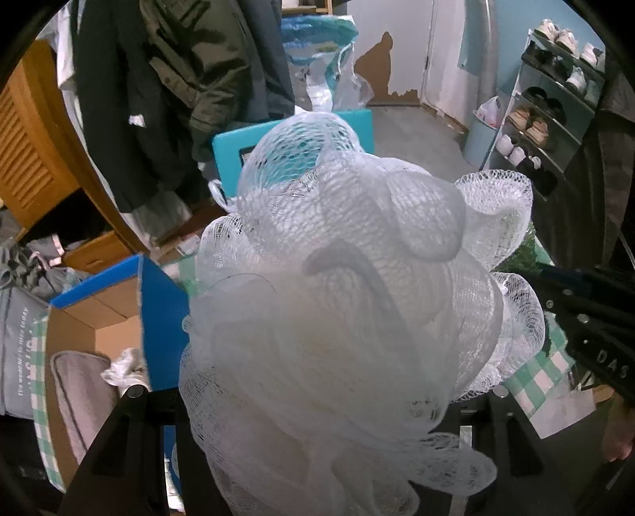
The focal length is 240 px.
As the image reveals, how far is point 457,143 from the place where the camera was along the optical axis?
3.855 feet

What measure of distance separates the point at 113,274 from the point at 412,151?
1.307 m

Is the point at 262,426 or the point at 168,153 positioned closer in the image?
the point at 262,426

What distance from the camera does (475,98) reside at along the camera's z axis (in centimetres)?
100.6

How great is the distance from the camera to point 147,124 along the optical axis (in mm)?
356

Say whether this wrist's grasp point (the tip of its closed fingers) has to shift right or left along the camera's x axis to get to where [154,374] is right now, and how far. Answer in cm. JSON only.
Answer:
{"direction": "left", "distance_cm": 13.8}

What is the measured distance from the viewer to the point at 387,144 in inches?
44.43

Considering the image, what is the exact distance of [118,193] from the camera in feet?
1.316

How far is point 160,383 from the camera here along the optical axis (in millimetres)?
162

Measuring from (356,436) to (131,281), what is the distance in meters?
0.299

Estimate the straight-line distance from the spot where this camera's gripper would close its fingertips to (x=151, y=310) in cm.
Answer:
17.4

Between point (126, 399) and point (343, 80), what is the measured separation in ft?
2.006

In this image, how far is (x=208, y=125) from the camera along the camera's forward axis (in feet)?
1.182

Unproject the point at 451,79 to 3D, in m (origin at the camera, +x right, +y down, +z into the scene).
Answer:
(0.899, -1.253, 1.068)

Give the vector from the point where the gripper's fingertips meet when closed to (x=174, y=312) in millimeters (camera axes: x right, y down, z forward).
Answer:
(-166, 18, 118)

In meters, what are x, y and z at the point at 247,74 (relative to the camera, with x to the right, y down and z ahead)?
(-0.125, -0.351, 0.326)

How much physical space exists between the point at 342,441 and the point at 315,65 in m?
0.559

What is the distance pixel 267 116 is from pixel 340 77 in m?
0.186

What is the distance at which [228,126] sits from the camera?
0.395 metres

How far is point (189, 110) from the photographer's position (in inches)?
16.37

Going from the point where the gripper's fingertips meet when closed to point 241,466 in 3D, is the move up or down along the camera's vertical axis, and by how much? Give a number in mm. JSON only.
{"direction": "down", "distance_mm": 18}

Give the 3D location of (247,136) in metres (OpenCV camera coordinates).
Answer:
(-0.132, -0.249, 0.402)

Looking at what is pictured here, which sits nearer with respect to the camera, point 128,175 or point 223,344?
point 223,344

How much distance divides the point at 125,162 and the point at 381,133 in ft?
4.114

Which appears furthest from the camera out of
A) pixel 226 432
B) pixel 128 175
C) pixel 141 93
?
pixel 128 175

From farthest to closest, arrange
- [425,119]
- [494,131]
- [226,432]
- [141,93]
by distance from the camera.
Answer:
1. [425,119]
2. [494,131]
3. [141,93]
4. [226,432]

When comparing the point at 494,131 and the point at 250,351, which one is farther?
the point at 494,131
